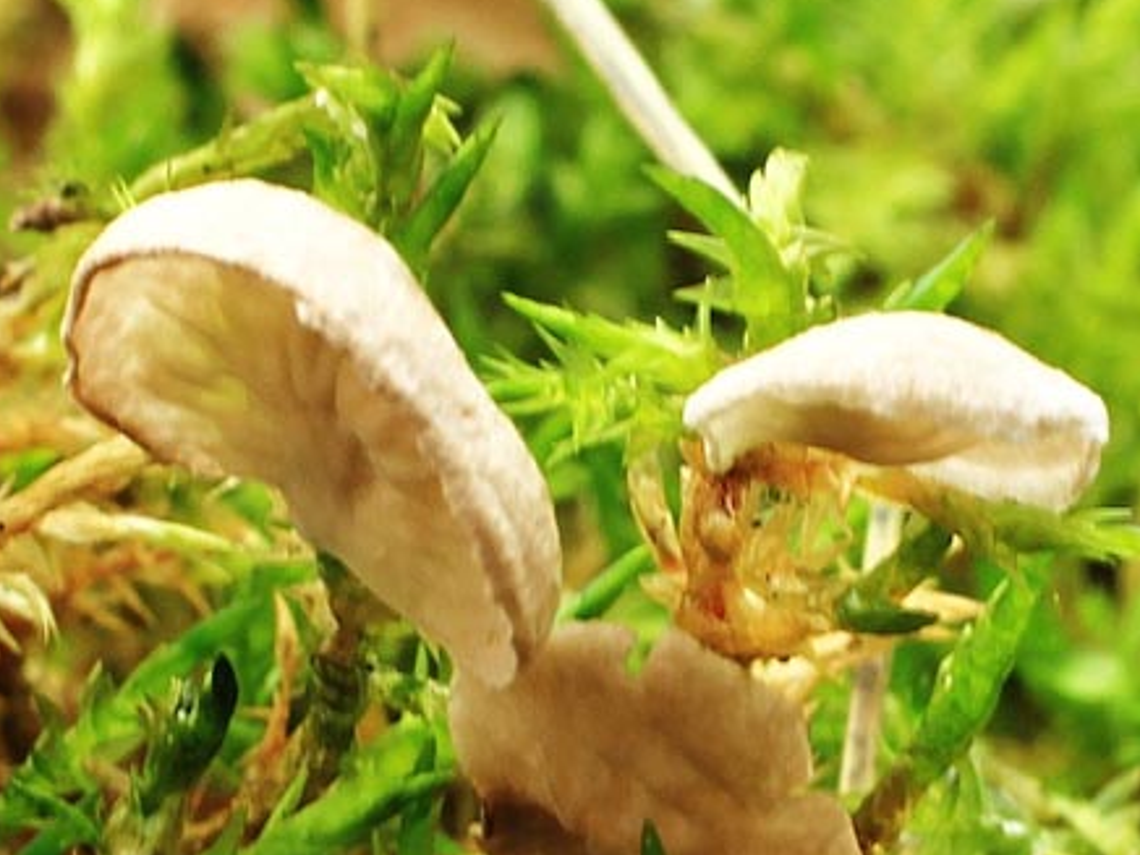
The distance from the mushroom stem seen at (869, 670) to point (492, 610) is 14 mm.
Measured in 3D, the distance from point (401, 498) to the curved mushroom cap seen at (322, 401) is 2 mm.
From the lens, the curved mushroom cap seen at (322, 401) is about 55 mm away.
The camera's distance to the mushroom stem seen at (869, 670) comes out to 66 mm.
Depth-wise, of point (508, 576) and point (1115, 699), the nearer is point (508, 576).
